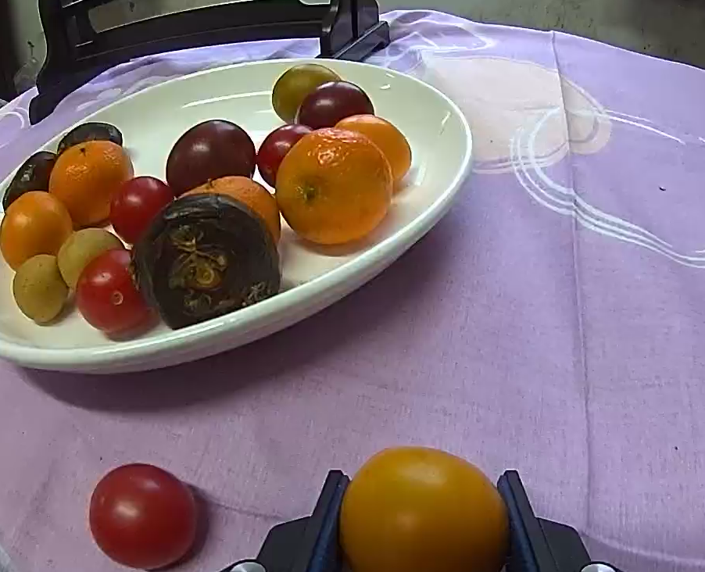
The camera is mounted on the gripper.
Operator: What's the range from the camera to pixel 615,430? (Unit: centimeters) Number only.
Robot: 12
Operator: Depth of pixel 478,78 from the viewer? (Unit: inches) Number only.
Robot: 12
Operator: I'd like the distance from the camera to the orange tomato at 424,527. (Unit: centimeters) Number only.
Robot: 9
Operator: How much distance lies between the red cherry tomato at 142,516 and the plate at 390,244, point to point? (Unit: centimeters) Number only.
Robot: 10
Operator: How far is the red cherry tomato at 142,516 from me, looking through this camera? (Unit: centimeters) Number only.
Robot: 10
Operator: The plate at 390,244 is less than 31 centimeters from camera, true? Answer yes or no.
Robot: yes
